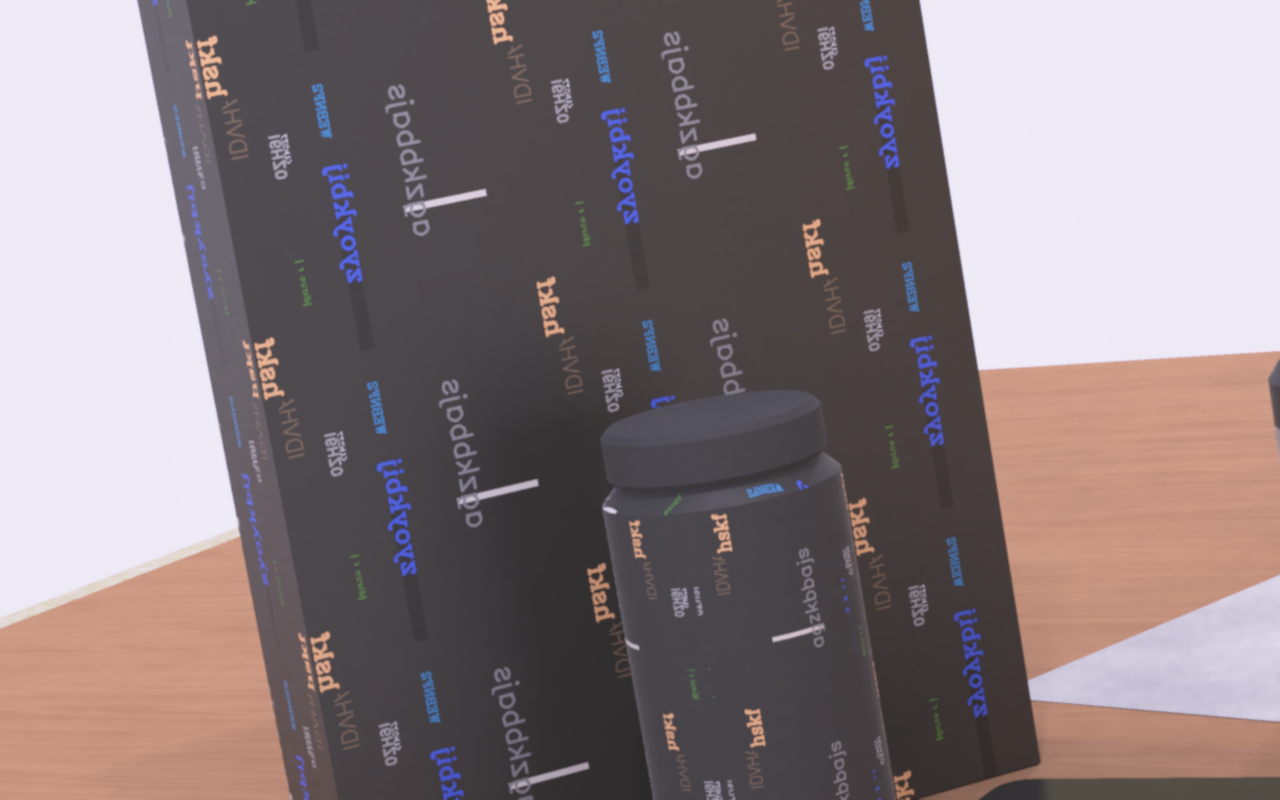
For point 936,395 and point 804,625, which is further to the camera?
point 936,395

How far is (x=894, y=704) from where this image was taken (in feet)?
3.453

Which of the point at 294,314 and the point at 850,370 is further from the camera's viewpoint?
the point at 850,370

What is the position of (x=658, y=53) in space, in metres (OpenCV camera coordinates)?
(0.005, -0.099, 1.008)

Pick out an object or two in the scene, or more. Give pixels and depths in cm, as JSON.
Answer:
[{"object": "jar", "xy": [743, 602], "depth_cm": 91.8}]

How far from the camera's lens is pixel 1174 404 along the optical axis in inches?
64.56

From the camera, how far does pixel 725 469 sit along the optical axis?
3.004ft

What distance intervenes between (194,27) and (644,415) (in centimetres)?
16.2

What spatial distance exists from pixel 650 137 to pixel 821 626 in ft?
0.540

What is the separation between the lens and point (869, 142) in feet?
3.396

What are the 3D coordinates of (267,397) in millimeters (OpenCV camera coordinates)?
(-103, -1, 973)

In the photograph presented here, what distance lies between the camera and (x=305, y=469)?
97.9cm

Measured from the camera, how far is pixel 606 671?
3.337 ft

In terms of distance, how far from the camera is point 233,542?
1707mm

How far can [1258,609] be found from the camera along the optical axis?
1.219 meters

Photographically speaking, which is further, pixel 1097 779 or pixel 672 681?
pixel 1097 779

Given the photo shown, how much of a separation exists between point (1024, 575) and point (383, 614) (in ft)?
1.342

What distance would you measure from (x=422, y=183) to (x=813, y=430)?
138 millimetres
